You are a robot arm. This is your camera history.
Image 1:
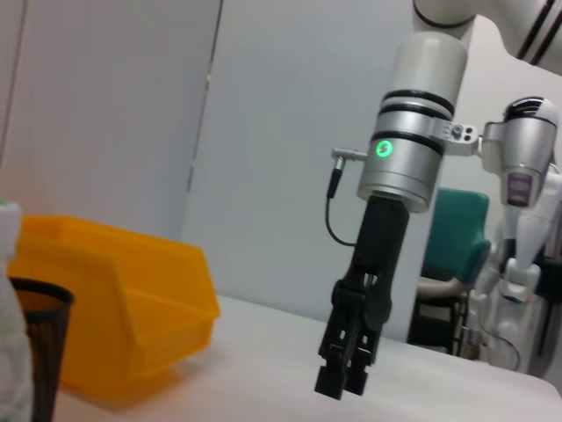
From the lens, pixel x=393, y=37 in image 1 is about 3 ft away.
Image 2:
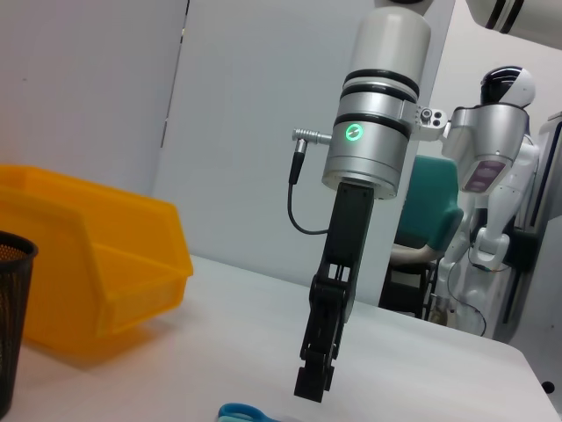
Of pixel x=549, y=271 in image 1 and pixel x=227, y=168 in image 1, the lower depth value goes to pixel x=227, y=168 in image 1.
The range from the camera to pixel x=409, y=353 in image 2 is 2 ft.
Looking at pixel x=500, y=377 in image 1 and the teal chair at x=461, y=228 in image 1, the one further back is the teal chair at x=461, y=228 in image 1.
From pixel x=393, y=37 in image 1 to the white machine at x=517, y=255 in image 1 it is 4 ft.
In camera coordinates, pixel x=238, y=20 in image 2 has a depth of 3 ft.
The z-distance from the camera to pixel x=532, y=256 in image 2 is 6 ft.
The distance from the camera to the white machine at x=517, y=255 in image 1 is 6 ft.
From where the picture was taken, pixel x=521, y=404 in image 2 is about 2 ft away.
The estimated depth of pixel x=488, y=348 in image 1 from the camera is 6 ft.
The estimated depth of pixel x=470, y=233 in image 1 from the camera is 6 ft.
